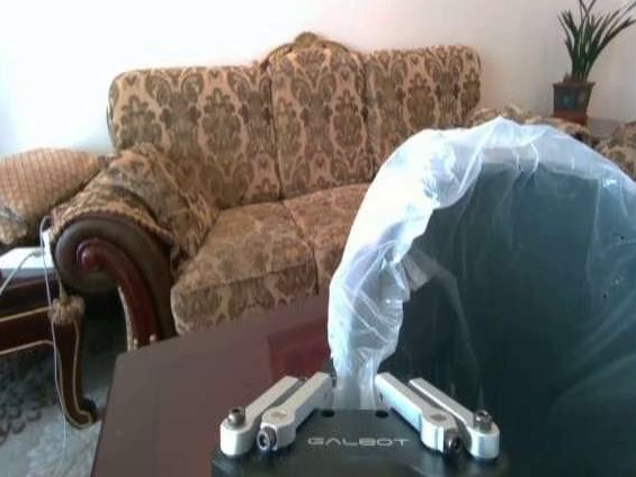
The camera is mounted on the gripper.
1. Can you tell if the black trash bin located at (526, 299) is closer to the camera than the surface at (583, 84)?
yep
